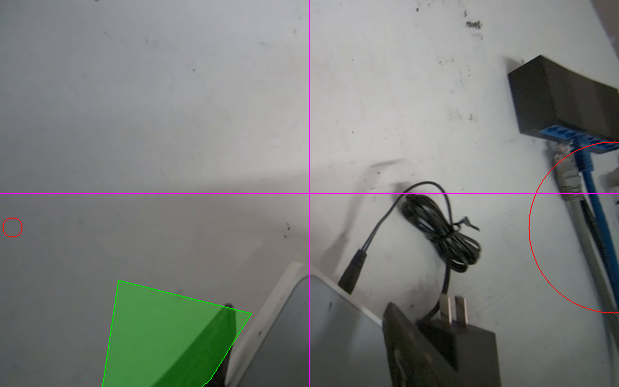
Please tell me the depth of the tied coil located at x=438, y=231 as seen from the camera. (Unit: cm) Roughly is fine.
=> About 15 centimeters
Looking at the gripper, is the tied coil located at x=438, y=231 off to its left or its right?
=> Right
